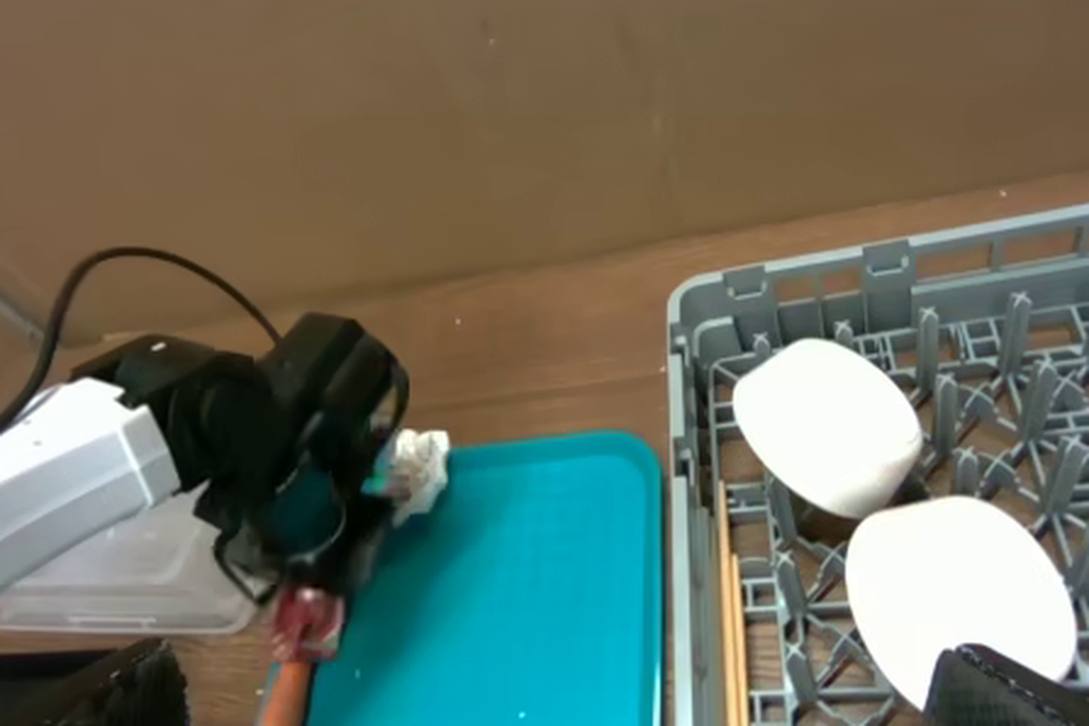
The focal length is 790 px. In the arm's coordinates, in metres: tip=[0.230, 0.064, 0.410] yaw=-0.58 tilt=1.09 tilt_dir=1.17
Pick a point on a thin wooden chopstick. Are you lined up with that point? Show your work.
Thin wooden chopstick: at (732, 668)
Spot straight below the gripper: below the picture
Gap right in the picture ≈ -0.026 m
Gap up in the picture ≈ 0.124 m
Picture right, in the arm's axes = (cos(yaw), sin(yaw)) = (cos(-0.58), sin(-0.58)) = (0.836, -0.548)
Picture up, in the arm's axes = (-sin(yaw), cos(yaw)) = (0.548, 0.836)
Move = gap right * picture right + gap up * picture up = -0.026 * (0.836, -0.548) + 0.124 * (0.548, 0.836) = (0.046, 0.118) m
Target = tip + move = (0.230, 0.064) + (0.046, 0.118) = (0.276, 0.182) m
Distance to move = sqrt(0.046^2 + 0.118^2) = 0.127 m
Lined up (within 0.02 m)? 0.127 >= 0.02, so no
